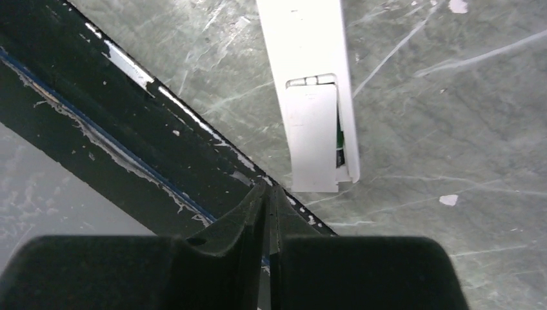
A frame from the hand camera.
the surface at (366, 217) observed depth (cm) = 18.7
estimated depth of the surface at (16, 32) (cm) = 17.2
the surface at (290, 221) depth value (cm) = 9.1
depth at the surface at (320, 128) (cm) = 14.0
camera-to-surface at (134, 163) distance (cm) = 20.2
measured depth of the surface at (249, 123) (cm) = 17.1
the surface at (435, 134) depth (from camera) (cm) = 15.1
